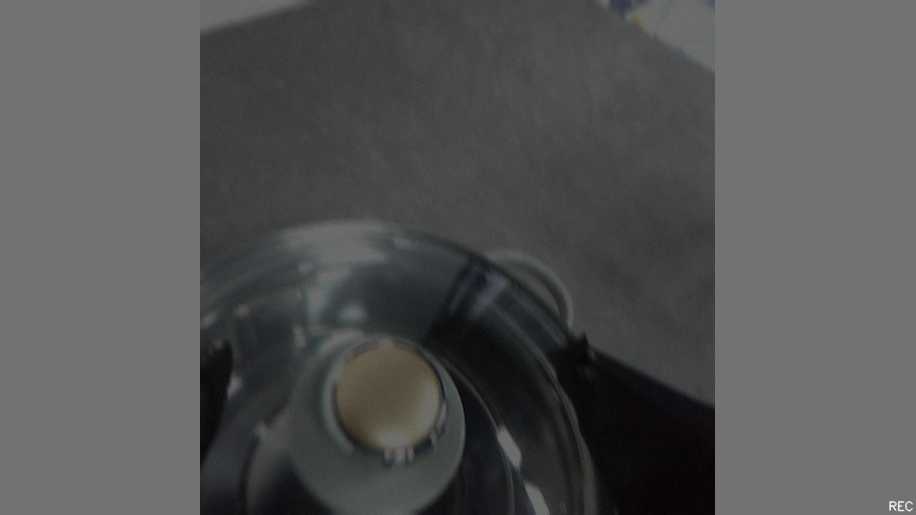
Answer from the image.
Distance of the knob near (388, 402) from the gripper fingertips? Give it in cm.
5.8
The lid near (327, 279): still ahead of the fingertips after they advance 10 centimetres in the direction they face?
yes
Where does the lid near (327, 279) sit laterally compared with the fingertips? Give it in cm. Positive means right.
-4.4
